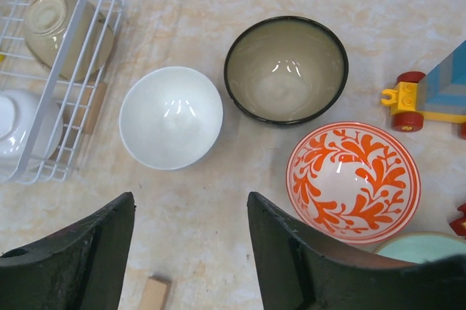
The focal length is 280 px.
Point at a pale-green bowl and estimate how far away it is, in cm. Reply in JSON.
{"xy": [428, 249], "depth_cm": 24.1}
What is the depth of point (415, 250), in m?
0.244
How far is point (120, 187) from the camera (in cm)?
37.0
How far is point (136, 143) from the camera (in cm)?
31.9
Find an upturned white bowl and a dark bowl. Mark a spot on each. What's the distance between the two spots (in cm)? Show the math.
Upturned white bowl: at (4, 123), depth: about 33.5 cm
Dark bowl: at (285, 69), depth: about 33.4 cm
Gap across the image: about 34.0 cm
Depth gap = 33.5 - 33.4 = 0.1 cm
Distance = sqrt(gap across the image^2 + depth gap^2) = sqrt(34.0^2 + 0.1^2) = 34.0 cm
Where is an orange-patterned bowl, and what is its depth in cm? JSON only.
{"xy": [353, 181], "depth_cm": 30.1}
